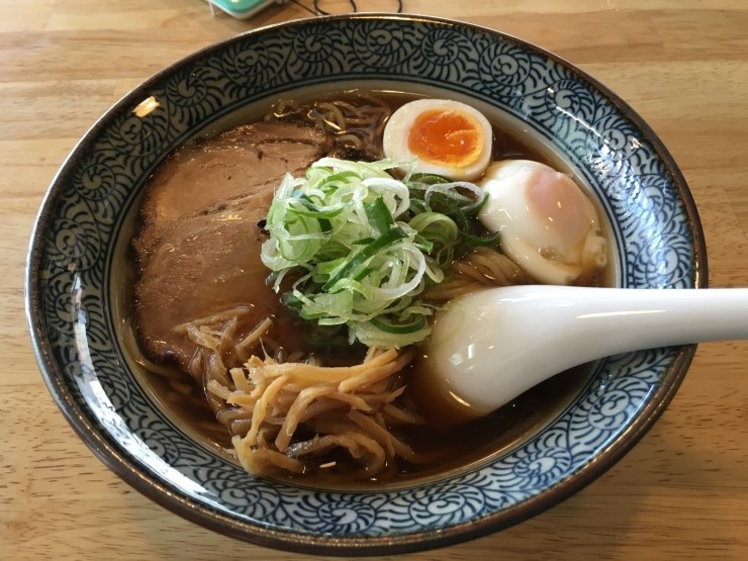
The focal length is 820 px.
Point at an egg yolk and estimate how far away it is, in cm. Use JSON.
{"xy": [446, 137], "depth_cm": 33.4}
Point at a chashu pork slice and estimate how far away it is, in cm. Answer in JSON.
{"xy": [213, 234], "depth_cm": 30.9}
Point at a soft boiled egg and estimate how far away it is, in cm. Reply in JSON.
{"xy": [543, 221], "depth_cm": 30.1}
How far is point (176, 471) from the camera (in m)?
0.238
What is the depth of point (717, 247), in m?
0.320
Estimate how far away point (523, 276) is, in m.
0.306
